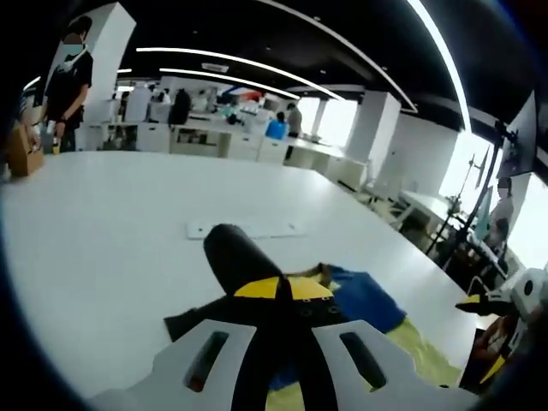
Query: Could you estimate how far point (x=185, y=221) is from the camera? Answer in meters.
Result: ~0.36 m.
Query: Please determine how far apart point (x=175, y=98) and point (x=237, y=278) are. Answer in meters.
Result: ~2.20 m.
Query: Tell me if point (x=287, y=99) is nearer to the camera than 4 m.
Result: No.
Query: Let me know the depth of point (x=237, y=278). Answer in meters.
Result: ~0.12 m.
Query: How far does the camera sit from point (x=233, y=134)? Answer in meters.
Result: ~2.03 m.
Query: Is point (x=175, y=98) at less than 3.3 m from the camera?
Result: Yes.
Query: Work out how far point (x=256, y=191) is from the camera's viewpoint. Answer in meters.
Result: ~0.62 m.
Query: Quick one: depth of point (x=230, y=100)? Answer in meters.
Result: ~5.29 m.
